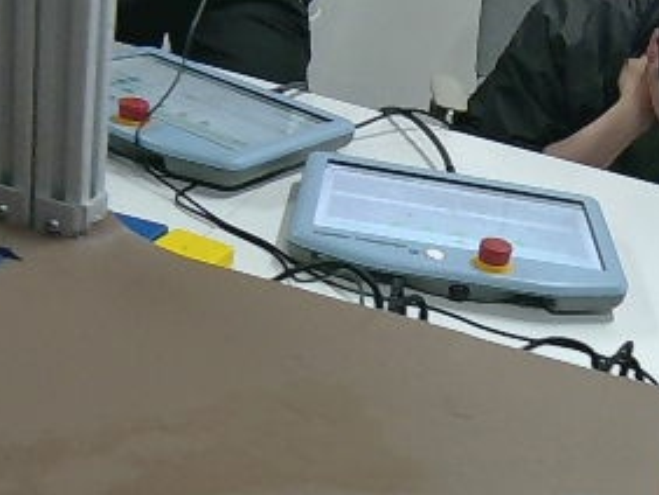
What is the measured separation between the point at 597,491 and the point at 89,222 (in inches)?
13.48

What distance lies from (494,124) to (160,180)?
660mm

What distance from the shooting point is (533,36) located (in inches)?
59.56

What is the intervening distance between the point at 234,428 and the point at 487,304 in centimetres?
41.4

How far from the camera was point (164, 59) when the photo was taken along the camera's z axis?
1.287m

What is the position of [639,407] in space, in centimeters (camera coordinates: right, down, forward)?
(17.6, 9.1, 59.6)

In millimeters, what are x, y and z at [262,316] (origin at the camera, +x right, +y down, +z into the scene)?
(-38, 40, 631)

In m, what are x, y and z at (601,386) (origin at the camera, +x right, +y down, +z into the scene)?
(0.158, 0.081, 0.613)

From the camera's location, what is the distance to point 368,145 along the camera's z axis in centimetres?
118.0

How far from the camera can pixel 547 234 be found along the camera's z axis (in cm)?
99.4

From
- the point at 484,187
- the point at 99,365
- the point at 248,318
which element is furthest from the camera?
the point at 484,187

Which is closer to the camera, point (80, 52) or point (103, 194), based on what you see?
point (80, 52)

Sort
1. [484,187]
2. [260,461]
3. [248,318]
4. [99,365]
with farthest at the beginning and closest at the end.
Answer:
[484,187]
[248,318]
[99,365]
[260,461]

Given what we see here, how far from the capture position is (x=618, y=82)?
1451 millimetres

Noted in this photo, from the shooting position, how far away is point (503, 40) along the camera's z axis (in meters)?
1.990

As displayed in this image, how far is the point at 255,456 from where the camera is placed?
51.0 cm

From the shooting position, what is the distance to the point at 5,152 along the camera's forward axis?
26.07 inches

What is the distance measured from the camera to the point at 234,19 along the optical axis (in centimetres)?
163.4

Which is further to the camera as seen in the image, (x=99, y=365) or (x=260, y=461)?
(x=99, y=365)

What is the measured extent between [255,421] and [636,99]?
1.019 metres

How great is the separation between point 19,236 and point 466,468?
1.009ft

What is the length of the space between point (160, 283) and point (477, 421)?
20.7cm

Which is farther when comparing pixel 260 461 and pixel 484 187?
pixel 484 187
